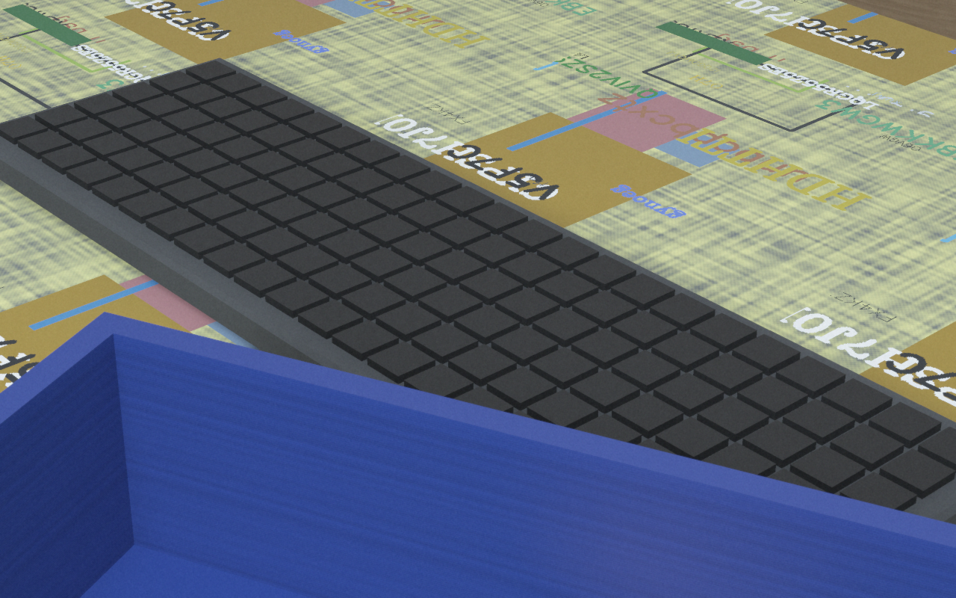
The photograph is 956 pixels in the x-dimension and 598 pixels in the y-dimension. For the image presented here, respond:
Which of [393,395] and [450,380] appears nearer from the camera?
[393,395]

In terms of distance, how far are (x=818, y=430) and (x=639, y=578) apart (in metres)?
0.128

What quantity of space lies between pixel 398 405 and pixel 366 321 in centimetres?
15.7

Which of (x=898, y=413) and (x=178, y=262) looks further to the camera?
(x=178, y=262)

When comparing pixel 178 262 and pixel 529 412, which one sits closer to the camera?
pixel 529 412

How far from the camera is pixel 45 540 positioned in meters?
0.512

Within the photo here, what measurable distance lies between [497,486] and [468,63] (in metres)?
0.435

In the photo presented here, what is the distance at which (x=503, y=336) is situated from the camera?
2.089ft

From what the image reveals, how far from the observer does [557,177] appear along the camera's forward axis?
0.785 metres

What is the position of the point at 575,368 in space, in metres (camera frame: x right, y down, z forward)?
(0.032, 0.023, 0.619)

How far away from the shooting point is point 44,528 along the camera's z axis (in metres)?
0.510

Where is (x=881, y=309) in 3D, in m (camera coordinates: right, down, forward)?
(0.147, 0.004, 0.690)

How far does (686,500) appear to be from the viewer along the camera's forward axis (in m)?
0.465

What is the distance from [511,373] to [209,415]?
0.420 feet

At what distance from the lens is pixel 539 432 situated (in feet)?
1.574

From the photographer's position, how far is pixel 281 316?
0.653 m

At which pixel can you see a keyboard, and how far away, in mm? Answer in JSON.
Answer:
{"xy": [451, 286], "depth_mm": 667}

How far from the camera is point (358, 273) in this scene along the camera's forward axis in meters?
0.674
